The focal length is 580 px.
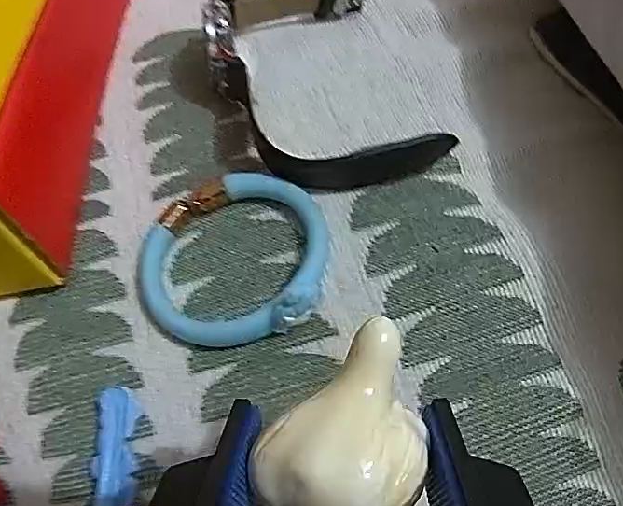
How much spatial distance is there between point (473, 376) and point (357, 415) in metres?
0.084

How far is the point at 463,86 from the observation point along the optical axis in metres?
0.225

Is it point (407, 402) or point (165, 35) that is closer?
point (407, 402)

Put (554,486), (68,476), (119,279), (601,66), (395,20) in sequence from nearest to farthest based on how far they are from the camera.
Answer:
(554,486) < (68,476) < (119,279) < (601,66) < (395,20)

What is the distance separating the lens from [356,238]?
192 millimetres

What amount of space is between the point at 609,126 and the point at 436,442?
6.84 inches

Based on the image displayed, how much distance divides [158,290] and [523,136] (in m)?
0.147

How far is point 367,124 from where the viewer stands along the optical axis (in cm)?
21.6

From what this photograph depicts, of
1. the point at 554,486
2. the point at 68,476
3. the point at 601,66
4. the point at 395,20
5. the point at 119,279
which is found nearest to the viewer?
the point at 554,486

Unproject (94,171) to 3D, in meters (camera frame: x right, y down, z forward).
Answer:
(-0.087, -0.033, 0.219)

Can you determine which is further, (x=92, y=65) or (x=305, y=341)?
(x=92, y=65)

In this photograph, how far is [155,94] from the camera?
0.235 m

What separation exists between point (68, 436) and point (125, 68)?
0.162m

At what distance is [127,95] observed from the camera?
237 millimetres

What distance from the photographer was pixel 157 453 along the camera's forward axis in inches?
6.63

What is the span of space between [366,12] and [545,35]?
8.2cm

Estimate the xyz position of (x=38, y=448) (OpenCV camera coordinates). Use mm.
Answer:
(-96, 67, 177)

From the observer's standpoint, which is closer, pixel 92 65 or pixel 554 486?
pixel 554 486

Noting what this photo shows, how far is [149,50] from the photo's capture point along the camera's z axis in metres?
0.251

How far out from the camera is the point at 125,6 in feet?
0.873

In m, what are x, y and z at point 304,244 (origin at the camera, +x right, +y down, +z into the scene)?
(-0.002, -0.003, 0.192)

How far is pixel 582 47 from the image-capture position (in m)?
0.225

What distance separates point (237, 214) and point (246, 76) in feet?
0.169
